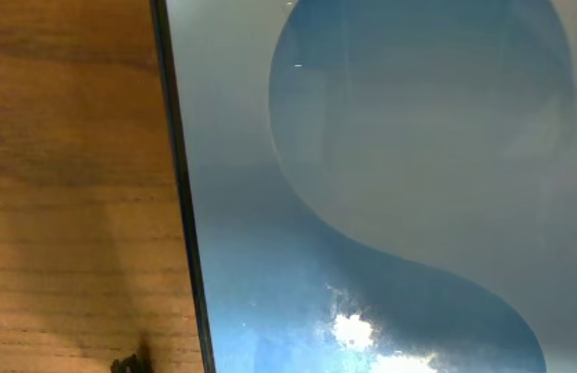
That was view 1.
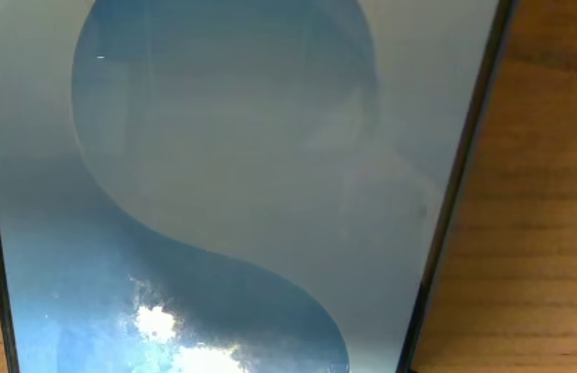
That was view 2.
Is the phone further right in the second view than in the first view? no
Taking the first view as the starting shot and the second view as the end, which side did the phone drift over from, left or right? right
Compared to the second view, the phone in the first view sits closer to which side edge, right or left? right
